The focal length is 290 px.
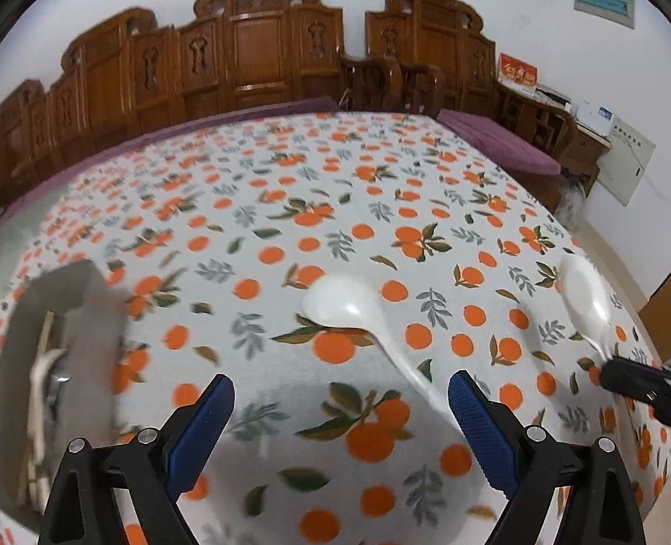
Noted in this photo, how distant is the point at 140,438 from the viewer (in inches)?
2.38

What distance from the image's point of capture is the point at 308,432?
145 mm

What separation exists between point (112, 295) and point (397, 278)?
0.237 metres

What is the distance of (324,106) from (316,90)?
0.151m

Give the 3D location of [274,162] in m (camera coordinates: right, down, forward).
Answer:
(-0.086, -0.155, 0.372)

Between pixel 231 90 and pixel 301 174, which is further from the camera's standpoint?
pixel 231 90

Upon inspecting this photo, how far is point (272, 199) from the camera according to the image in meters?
0.304

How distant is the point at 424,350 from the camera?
0.605 ft

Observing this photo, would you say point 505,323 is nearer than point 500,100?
Yes

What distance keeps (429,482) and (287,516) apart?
0.270 feet

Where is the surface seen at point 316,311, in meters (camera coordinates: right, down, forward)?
(-0.013, 0.026, 0.193)

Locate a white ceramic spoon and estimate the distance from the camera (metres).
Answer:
[342, 302], 0.191 metres

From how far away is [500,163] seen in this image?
744mm

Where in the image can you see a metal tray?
[78, 288]

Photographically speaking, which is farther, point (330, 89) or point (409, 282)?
point (330, 89)

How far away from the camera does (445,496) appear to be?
11.6 centimetres

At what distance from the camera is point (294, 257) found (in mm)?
242

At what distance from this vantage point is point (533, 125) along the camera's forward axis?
3.015 feet

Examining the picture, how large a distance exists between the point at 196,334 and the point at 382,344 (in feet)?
0.436
